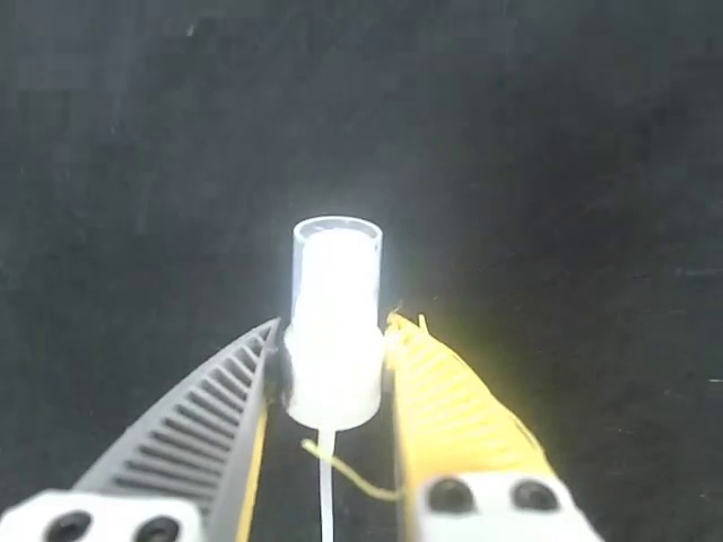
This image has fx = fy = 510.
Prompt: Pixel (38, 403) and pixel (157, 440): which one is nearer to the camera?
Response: From the camera's viewpoint, the closer of pixel (38, 403) and pixel (157, 440) is pixel (157, 440).

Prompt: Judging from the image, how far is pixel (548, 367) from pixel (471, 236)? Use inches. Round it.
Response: Straight-line distance, pixel (548, 367) to pixel (471, 236): 2 inches.

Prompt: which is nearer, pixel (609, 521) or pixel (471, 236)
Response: Of pixel (471, 236) and pixel (609, 521), the one nearer the lens is pixel (471, 236).

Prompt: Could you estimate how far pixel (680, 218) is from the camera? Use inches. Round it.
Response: The range from the camera to pixel (680, 218) is 5 inches.

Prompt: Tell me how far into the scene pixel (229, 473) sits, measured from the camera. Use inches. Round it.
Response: From the lens, pixel (229, 473) is about 3 inches away.

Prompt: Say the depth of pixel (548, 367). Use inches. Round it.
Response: The distance from the camera to pixel (548, 367) is 6 inches.

